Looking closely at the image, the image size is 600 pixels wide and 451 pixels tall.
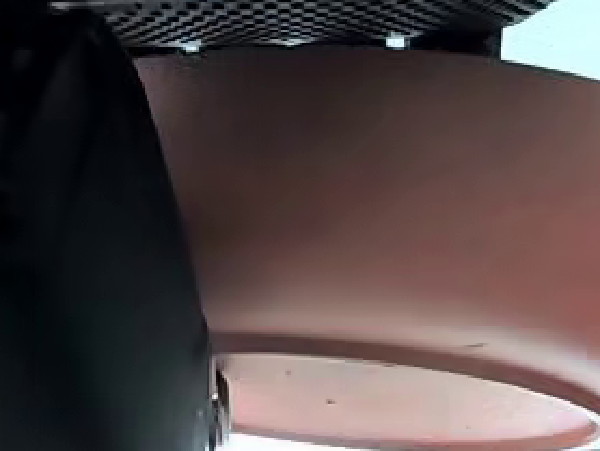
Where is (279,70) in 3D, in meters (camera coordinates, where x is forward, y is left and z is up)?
(0.077, 0.002, 0.018)

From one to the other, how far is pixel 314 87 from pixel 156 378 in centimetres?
3.7

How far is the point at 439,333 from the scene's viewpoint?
82 mm

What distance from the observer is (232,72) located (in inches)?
3.08

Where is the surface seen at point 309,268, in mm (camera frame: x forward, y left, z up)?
(79, -1, -5)

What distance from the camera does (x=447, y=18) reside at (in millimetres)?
77

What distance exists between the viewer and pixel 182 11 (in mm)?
65

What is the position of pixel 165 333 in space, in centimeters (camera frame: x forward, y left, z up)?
(6.3, 1.3, -1.1)

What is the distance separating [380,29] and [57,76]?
43 millimetres

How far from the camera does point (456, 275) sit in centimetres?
7.9

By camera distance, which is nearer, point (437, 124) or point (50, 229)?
point (50, 229)

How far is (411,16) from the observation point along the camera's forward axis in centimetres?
7.5

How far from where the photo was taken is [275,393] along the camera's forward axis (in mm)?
141

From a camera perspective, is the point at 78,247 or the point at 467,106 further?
the point at 467,106

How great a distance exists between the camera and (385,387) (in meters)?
0.13

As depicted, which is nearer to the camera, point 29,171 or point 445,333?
point 29,171

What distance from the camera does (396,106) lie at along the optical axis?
7.6cm

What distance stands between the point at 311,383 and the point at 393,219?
0.06 m

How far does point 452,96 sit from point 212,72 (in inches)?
1.12

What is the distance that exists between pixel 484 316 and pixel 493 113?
0.03 metres

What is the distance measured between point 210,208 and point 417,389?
0.239ft
